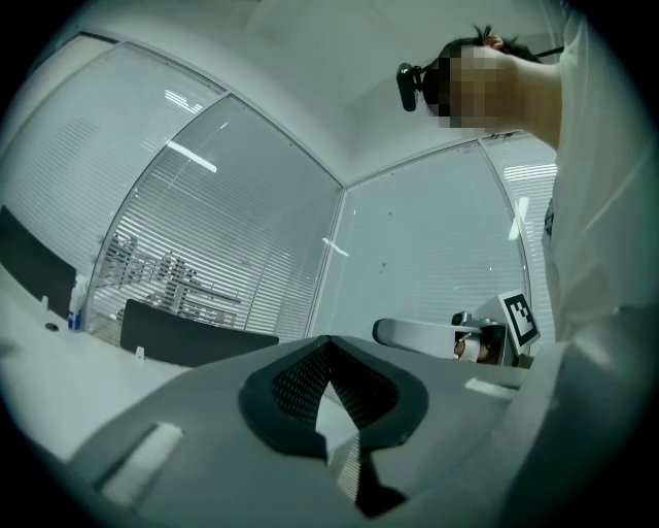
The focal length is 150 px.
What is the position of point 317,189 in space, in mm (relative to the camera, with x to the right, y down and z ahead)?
(-100, -582, 1169)

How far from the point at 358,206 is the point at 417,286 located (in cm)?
77.0

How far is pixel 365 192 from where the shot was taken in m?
1.192

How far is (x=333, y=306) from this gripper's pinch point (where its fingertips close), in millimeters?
900

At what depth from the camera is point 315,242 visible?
3.695ft

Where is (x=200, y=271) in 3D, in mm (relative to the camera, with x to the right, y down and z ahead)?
(-616, 46, 610)

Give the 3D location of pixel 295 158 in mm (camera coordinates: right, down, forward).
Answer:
(-264, -780, 1024)

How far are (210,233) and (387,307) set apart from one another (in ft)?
3.138

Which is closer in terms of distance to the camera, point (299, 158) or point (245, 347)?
point (245, 347)

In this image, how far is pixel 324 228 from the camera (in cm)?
119.9

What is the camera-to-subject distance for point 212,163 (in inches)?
25.06

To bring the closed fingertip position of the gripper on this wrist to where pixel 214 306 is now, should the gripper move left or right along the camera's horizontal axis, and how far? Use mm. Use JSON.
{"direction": "left", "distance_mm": 576}

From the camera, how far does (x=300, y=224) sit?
3.414ft

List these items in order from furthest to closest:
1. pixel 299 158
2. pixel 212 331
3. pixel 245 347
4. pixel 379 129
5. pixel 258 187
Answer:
1. pixel 379 129
2. pixel 299 158
3. pixel 258 187
4. pixel 245 347
5. pixel 212 331

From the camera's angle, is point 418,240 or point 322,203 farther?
point 322,203

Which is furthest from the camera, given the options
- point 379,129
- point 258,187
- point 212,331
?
point 379,129

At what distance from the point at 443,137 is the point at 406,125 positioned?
542 millimetres

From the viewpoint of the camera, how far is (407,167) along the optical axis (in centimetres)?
97.3

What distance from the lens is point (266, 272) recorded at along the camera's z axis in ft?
2.807

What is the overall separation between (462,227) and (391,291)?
1.555 feet

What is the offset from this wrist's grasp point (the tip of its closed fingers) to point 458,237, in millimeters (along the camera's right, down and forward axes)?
(594, -168, 492)

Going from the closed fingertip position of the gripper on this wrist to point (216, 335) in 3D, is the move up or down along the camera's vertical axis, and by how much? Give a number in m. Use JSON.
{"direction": "down", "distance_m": 0.302}

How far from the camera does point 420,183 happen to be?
2.786 ft

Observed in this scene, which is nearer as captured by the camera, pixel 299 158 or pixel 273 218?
pixel 273 218

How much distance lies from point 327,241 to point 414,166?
0.860m

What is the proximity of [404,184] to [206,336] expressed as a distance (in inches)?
57.12

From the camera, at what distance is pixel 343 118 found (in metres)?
1.583
